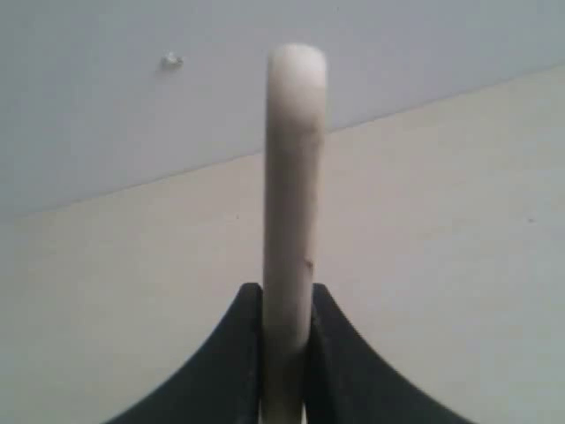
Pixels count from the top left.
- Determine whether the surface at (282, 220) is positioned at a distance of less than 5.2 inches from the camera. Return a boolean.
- True
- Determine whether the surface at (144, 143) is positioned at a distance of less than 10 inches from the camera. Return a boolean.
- False
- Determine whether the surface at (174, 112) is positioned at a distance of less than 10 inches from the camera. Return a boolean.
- False
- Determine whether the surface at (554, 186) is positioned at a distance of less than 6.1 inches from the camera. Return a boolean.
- False
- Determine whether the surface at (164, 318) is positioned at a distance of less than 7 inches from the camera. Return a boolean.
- False
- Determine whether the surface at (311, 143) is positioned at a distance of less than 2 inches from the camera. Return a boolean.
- False
